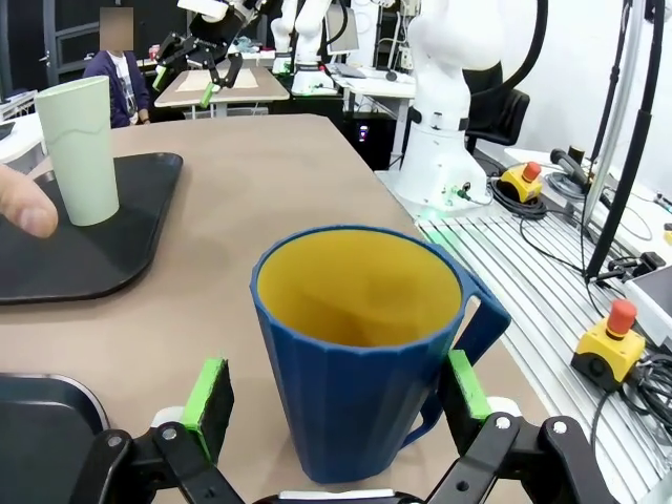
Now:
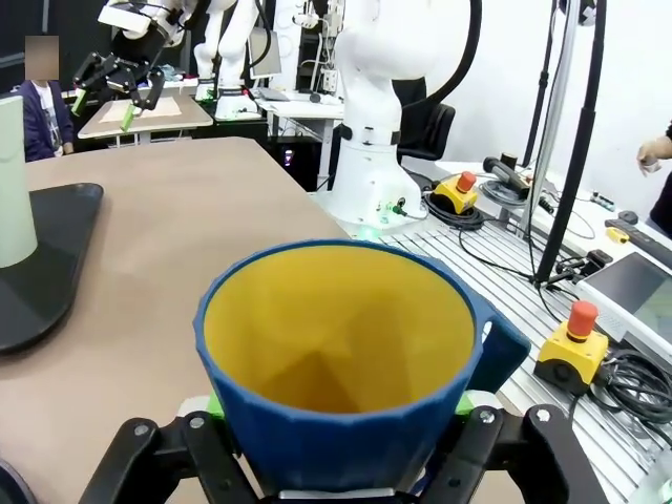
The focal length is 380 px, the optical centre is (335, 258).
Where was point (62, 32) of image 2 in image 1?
[136, 3]
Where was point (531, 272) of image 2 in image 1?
[582, 266]
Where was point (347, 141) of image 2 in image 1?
[416, 124]
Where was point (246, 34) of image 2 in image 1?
[322, 11]
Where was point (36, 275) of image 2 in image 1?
[118, 234]
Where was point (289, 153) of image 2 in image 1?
[364, 129]
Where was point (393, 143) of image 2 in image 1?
[461, 129]
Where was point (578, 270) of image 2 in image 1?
[629, 270]
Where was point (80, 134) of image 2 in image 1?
[156, 103]
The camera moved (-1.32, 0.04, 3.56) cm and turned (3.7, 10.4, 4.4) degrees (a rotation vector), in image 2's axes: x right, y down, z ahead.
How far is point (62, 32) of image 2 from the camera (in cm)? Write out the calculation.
In image 1: (136, 3)
Lens distortion: too large to triangulate
Depth ≈ 279.1 cm
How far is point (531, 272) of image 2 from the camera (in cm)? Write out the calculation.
In image 1: (582, 266)
Lens distortion: too large to triangulate
Depth ≈ 67.5 cm
